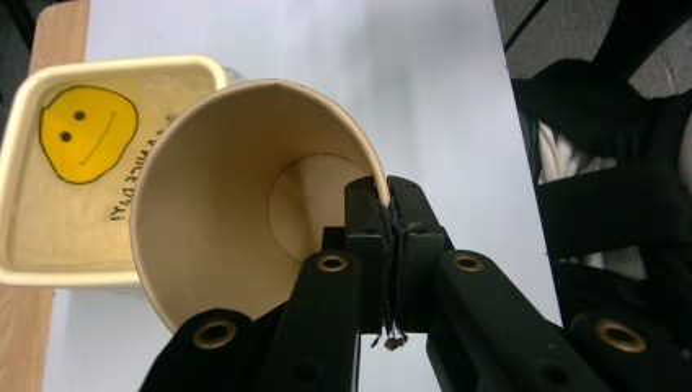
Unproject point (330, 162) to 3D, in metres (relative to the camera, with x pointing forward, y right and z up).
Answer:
(0.193, -0.007, 0.018)

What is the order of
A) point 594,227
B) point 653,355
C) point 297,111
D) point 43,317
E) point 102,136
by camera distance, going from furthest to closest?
point 43,317, point 594,227, point 102,136, point 297,111, point 653,355

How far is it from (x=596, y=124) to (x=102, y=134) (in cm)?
47.5

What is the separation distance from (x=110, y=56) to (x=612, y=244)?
23.23 inches

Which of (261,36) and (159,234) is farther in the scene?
(261,36)

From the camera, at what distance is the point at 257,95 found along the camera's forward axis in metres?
0.106

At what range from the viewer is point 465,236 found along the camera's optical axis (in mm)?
340

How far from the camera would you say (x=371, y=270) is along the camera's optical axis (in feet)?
0.263

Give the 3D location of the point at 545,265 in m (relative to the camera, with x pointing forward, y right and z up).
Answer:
(0.326, 0.187, -0.065)

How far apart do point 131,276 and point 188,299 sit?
0.120 m

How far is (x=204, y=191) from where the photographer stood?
0.478ft

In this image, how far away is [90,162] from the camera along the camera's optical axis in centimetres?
30.0

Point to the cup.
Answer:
(237, 203)

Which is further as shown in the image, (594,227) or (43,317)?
(43,317)

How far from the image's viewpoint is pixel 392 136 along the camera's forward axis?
0.373 m

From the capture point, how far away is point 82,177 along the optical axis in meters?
0.294

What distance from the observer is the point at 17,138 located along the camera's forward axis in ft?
0.802

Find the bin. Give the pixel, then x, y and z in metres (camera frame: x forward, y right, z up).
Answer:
(88,164), at (0.299, -0.218, 0.027)

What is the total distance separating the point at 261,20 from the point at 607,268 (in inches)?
17.90
